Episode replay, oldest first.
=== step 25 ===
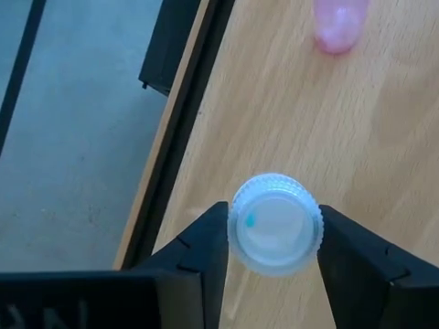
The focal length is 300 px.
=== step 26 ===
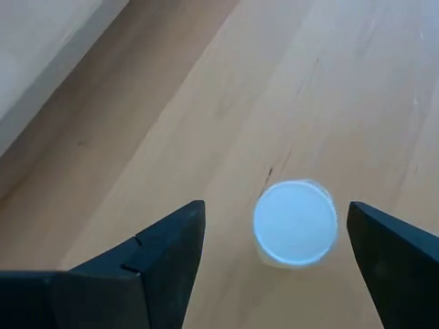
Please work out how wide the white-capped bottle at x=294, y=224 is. 2.6 cm
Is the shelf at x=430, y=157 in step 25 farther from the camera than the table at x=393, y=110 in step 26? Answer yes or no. no
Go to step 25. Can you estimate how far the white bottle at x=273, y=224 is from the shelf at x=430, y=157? 9.7 cm
